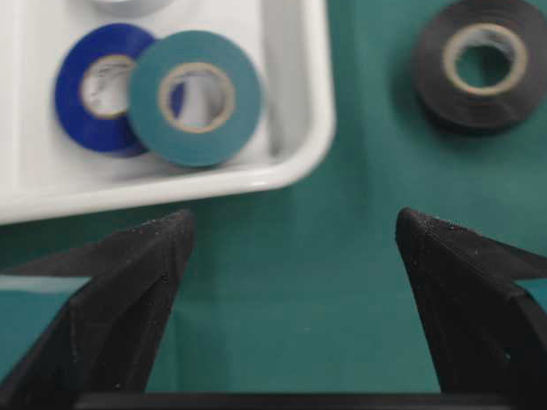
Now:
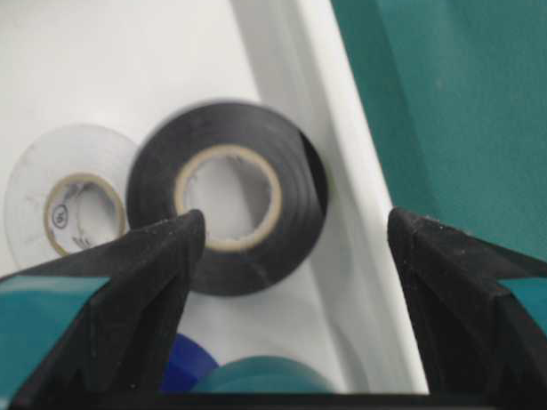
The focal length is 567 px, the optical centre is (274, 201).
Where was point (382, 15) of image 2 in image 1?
out of view
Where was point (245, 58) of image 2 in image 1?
out of view
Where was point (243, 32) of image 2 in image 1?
out of view
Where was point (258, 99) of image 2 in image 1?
out of view
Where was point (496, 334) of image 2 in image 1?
on the gripper
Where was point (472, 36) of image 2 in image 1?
out of view
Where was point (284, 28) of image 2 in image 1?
out of view
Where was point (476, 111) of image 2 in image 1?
out of view
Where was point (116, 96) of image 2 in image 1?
out of view
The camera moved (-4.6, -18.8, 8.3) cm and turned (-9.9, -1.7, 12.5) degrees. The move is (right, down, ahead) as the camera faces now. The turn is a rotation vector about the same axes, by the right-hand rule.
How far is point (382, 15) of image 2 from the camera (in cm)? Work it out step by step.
In image 1: out of view, so can't triangulate
Depth ~ 20.9 cm
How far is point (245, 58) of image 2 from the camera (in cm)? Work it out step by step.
In image 1: out of view, so can't triangulate
Depth ~ 22.4 cm
